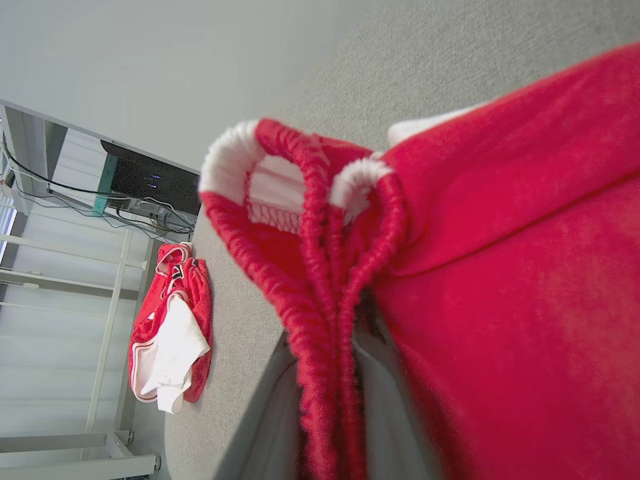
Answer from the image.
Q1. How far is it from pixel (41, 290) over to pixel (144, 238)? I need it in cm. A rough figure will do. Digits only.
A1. 67

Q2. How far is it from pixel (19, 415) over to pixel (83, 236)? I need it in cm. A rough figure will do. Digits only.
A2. 113

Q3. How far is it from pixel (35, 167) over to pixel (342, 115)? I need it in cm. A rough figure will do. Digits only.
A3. 130

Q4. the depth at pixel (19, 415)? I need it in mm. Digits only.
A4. 1816

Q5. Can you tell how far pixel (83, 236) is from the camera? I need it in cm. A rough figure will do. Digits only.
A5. 221

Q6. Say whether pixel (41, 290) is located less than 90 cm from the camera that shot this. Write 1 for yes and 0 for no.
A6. 0

